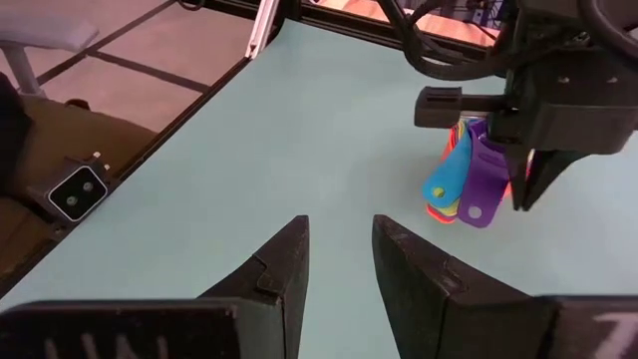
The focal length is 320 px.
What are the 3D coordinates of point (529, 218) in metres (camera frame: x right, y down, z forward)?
(0.224, 0.042, 0.340)

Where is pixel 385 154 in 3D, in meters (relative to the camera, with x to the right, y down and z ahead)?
(0.082, -0.029, 0.391)

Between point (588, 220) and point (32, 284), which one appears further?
point (588, 220)

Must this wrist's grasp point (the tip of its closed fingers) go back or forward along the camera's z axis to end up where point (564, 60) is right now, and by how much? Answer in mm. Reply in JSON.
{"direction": "forward", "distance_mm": 72}

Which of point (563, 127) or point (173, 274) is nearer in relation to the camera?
point (563, 127)

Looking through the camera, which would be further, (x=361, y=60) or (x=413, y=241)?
(x=361, y=60)

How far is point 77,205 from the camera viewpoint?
305 mm

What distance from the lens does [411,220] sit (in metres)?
0.33

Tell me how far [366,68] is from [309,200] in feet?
0.86

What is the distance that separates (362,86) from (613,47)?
1.084 ft

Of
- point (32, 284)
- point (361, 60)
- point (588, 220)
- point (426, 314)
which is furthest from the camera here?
point (361, 60)

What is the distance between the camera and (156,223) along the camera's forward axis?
321 millimetres

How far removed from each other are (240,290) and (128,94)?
6.145ft

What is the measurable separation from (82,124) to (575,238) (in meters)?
0.87

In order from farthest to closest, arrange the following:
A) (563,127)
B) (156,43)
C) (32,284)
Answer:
(156,43) → (32,284) → (563,127)

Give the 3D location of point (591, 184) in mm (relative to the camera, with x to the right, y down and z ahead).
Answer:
(315, 7, 370)

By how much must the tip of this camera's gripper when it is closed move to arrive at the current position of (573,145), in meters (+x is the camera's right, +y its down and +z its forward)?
(0.133, -0.037, 0.071)

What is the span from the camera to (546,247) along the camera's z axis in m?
0.32

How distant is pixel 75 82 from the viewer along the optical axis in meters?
1.67

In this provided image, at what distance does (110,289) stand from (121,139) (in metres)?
0.48

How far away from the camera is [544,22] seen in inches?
7.50

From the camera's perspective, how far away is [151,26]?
6.680 ft

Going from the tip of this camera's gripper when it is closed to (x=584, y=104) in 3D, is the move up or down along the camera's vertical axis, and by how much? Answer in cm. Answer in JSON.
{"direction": "up", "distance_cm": 5.6}

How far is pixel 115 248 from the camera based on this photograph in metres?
0.30

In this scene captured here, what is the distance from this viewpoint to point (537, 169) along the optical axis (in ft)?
0.82

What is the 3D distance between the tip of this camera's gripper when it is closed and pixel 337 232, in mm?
217

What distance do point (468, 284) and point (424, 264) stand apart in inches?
0.40
